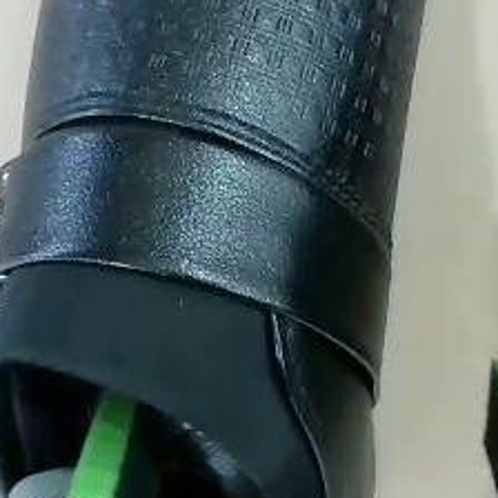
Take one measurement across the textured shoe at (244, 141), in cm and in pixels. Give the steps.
True size ≈ 6.1 cm
Edge pixels: (26, 116), (399, 159)
Size in pixels = √((399 - 26)² + (159 - 116)²) = 375 px
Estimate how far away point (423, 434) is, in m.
0.21
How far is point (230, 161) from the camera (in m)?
0.11
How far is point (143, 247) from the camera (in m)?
0.11
